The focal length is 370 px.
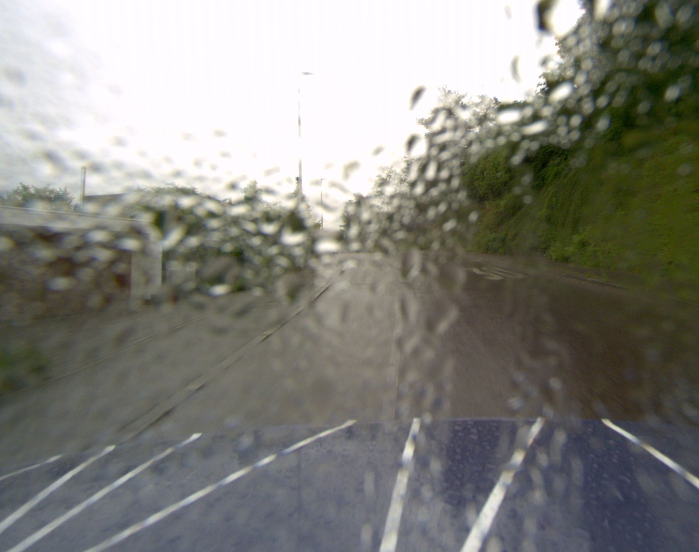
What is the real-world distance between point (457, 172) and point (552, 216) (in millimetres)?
23387

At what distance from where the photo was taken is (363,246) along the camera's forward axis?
7403cm

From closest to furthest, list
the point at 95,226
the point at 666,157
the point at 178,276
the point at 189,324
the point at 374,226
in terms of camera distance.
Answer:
1. the point at 189,324
2. the point at 666,157
3. the point at 95,226
4. the point at 178,276
5. the point at 374,226

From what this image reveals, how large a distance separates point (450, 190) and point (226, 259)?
996 inches

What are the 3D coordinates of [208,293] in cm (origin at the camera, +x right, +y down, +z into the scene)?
(-451, 49, 1363)

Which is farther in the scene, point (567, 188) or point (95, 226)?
point (567, 188)

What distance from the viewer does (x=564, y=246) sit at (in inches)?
525

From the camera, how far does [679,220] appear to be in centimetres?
802

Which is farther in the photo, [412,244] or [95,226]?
[412,244]

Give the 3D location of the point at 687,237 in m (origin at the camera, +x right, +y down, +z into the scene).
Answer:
(8.36, -0.87, 7.66)

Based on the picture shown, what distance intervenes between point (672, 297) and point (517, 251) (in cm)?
1032

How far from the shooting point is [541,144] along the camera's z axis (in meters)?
18.0

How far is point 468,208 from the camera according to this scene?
28.9 meters

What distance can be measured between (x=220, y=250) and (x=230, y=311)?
832 centimetres

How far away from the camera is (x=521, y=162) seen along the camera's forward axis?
21.2 metres

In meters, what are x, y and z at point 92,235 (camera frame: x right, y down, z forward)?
(-7.91, -1.40, 13.38)

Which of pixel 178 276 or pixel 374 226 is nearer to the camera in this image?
pixel 178 276

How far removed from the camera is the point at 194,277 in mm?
16191

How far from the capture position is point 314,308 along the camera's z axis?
8801 mm

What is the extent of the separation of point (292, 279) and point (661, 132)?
13.8 metres

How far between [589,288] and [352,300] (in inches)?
241

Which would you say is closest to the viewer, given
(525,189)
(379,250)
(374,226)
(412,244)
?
(525,189)

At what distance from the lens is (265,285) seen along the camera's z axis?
1152 cm
